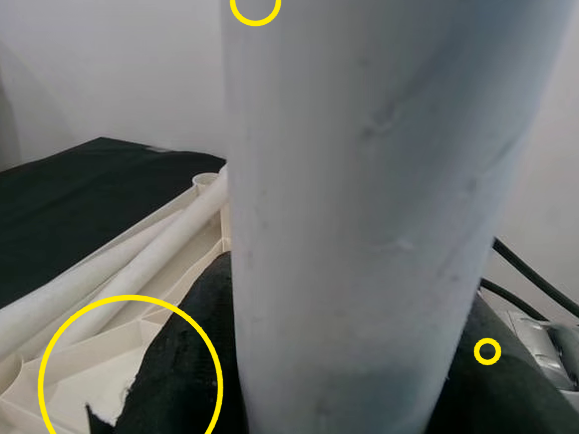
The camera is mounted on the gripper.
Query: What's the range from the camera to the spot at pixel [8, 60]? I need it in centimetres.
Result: 89.3 centimeters.
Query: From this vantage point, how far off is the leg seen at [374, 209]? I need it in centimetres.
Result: 5.2 centimeters.
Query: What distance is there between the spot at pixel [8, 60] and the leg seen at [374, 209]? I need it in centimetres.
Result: 111.0 centimeters.
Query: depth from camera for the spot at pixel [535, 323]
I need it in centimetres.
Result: 23.1 centimeters.
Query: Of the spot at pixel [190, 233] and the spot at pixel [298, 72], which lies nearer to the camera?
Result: The spot at pixel [298, 72].
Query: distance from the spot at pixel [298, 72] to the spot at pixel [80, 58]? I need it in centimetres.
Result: 97.1 centimeters.
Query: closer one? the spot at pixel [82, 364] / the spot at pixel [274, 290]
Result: The spot at pixel [274, 290].
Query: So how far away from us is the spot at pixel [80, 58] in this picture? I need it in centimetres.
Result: 85.0 centimeters.
